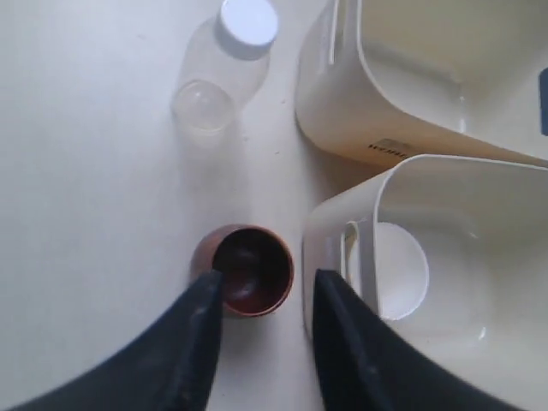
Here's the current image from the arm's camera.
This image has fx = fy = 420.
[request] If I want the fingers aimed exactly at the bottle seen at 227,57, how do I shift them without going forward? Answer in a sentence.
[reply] That's 2.7 cm to the left and 5.5 cm up.
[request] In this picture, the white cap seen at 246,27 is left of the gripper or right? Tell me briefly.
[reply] Hmm, left.
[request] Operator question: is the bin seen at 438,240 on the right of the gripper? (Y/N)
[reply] Y
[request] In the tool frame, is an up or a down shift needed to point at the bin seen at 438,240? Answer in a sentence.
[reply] For pointing at the bin seen at 438,240, the required vertical shift in the gripper's own frame is down.
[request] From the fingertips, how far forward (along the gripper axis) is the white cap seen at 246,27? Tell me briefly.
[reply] 17.6 cm along the approach axis.
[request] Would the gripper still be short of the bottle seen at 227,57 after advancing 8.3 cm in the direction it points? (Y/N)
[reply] Y
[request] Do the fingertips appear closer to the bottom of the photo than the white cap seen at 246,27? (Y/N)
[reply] Y.
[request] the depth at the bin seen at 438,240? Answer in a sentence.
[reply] The bin seen at 438,240 sits about 45.8 cm away.
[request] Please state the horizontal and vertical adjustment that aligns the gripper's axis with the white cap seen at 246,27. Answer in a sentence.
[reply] To line the gripper up with the white cap seen at 246,27 in its own frame, it should move 1.4 cm to the left and 7.3 cm up.
